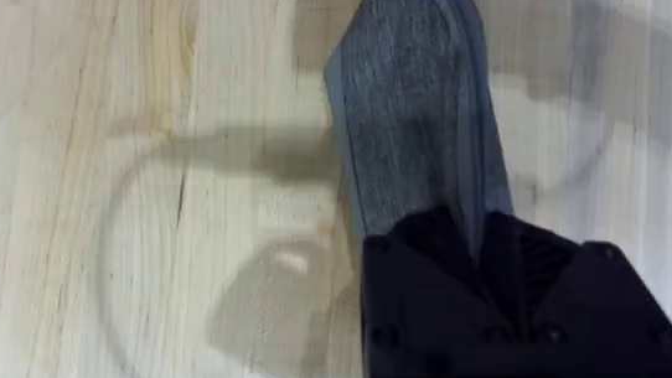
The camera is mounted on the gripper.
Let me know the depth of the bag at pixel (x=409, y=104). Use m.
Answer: ~0.21 m.
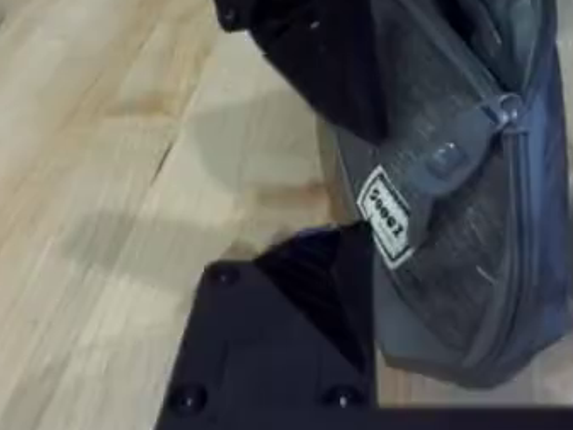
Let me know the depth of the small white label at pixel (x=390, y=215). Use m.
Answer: ~0.22 m.
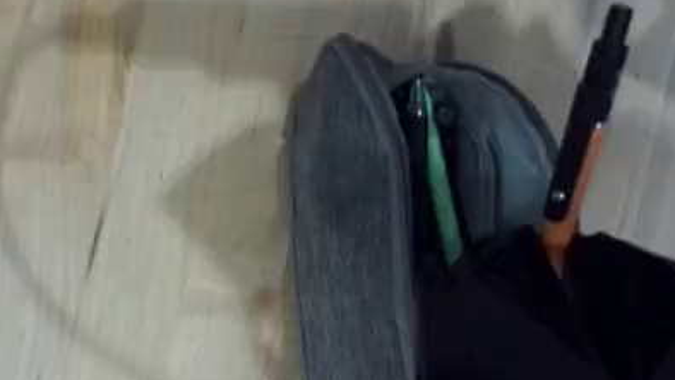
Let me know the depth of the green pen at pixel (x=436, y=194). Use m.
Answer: ~0.30 m.
